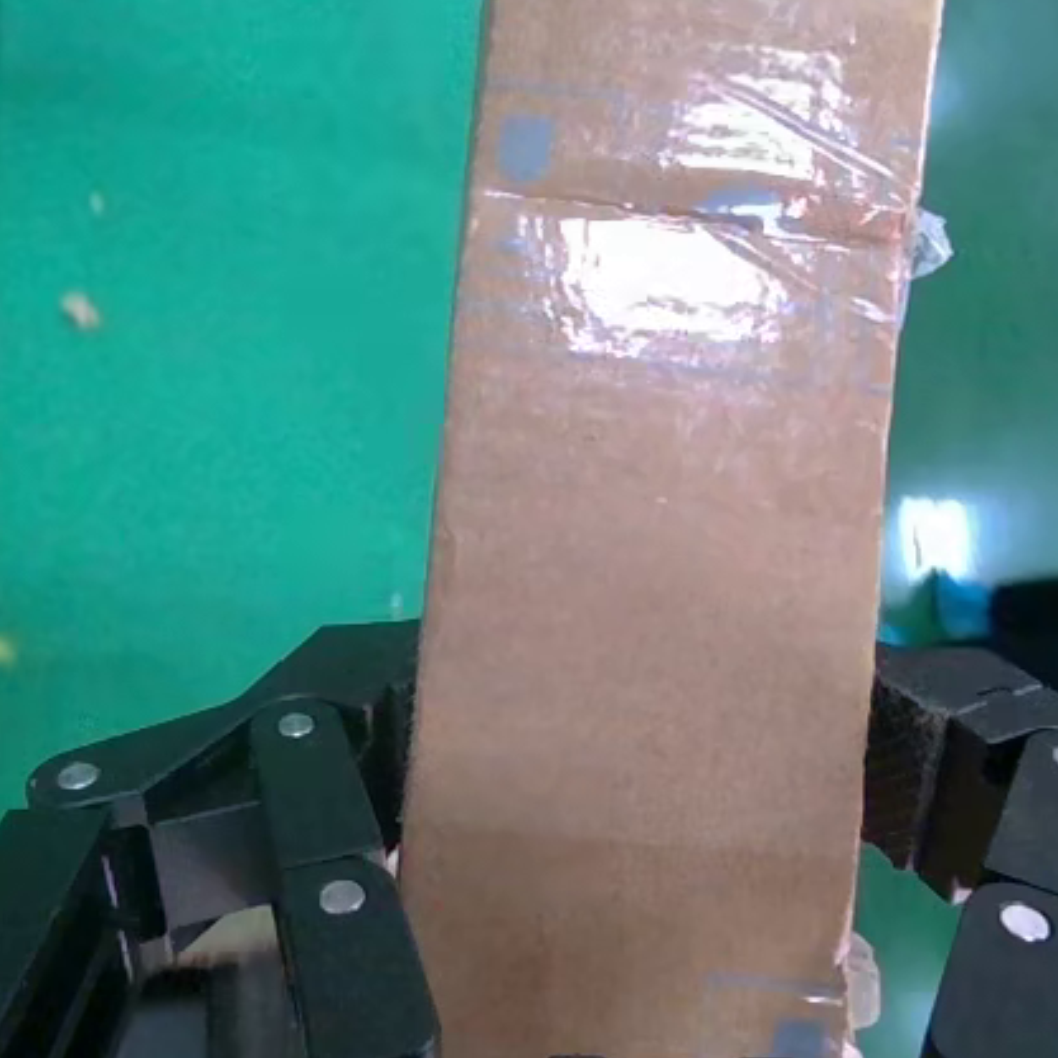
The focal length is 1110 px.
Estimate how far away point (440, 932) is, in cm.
12.4
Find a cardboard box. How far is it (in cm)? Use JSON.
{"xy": [706, 69], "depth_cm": 12.2}
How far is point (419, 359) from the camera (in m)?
0.595
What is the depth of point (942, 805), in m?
0.123
